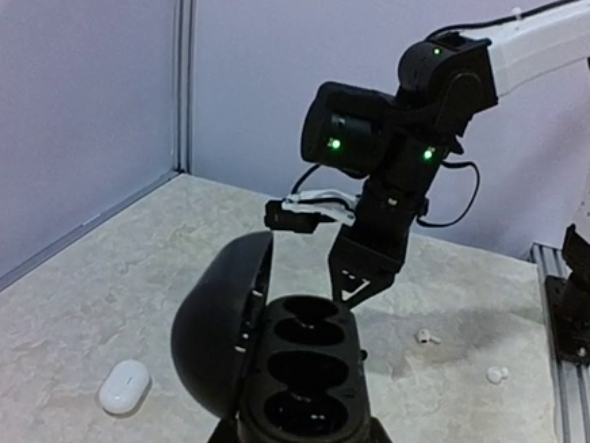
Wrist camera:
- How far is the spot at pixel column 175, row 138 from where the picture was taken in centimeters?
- Close to 93.8 centimeters.
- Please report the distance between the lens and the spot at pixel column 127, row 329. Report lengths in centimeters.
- Close to 51.6 centimeters.
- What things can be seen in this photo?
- A robot arm, a black gripper, a white case and two white earbuds
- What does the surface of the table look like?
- Pale, mottled, stone-like
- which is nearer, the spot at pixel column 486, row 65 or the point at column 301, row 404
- The point at column 301, row 404, by the look of it.
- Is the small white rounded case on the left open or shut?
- The white case is shut.
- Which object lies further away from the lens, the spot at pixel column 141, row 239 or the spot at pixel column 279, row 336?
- The spot at pixel column 141, row 239 is further away.
